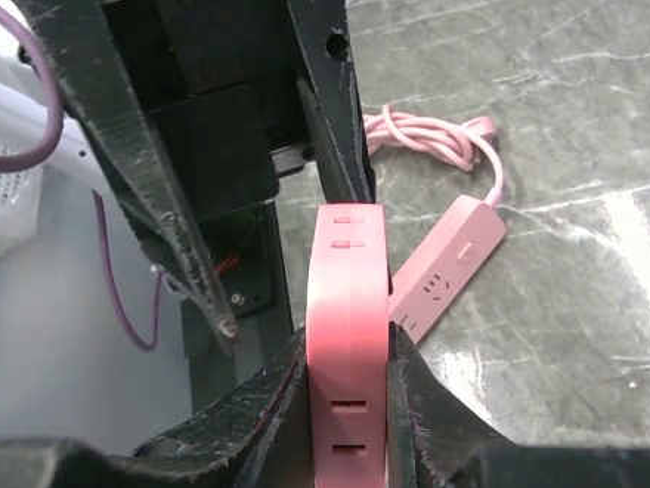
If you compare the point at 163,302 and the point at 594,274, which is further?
the point at 163,302

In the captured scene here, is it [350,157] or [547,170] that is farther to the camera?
[547,170]

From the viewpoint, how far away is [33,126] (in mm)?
448

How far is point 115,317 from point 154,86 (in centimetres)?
53.7

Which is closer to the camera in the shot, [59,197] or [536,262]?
[536,262]

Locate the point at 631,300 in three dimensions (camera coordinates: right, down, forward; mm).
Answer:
(218, 40, 394)

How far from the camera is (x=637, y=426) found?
1.184 ft

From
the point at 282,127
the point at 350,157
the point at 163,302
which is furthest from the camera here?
the point at 163,302

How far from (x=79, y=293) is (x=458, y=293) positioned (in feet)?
1.604

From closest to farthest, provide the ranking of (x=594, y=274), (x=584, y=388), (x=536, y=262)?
(x=584, y=388), (x=594, y=274), (x=536, y=262)

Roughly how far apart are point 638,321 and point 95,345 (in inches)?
22.27

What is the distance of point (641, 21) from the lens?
0.479m

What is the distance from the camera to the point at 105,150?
17.8 cm

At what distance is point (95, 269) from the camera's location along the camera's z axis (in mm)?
735

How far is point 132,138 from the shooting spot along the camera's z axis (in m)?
0.176

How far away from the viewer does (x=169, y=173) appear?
7.06 inches

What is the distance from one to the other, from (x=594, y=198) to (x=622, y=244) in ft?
0.147

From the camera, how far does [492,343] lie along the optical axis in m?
0.436

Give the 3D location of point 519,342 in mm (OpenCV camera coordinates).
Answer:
(147, 74, 426)

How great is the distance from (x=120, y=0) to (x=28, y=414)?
646 mm

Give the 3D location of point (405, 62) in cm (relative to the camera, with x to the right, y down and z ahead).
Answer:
(8.4, -18.7, 60.5)

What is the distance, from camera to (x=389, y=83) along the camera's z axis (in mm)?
606

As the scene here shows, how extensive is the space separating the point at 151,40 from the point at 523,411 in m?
0.345
